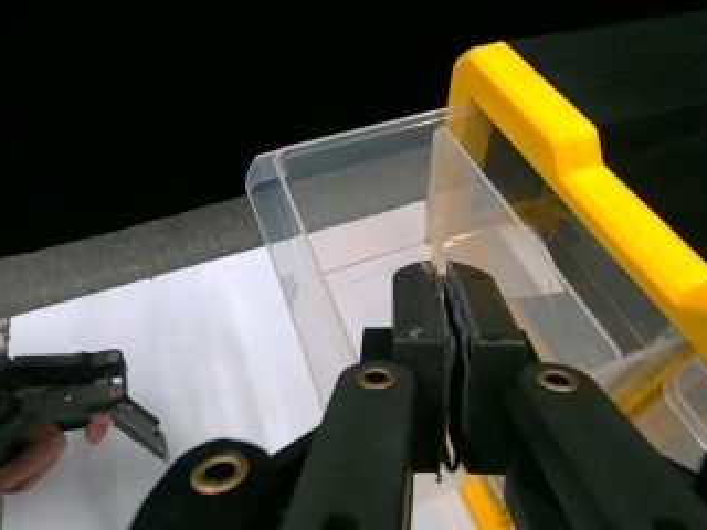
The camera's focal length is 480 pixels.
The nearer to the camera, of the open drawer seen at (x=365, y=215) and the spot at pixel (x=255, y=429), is the open drawer seen at (x=365, y=215).
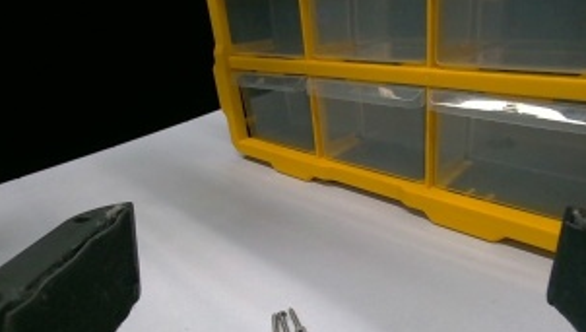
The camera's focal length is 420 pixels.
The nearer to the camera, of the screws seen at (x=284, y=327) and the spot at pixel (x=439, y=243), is the screws seen at (x=284, y=327).
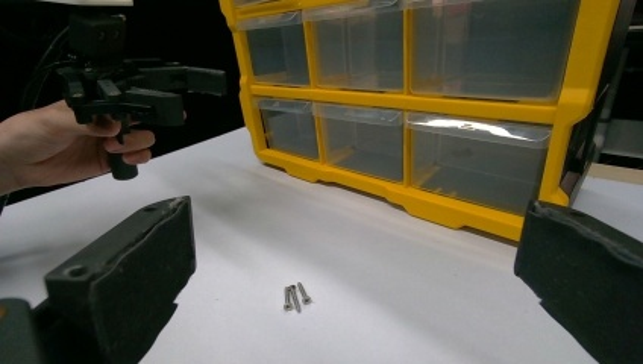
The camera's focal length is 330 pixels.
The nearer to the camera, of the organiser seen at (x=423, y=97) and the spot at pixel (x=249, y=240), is the organiser seen at (x=423, y=97).
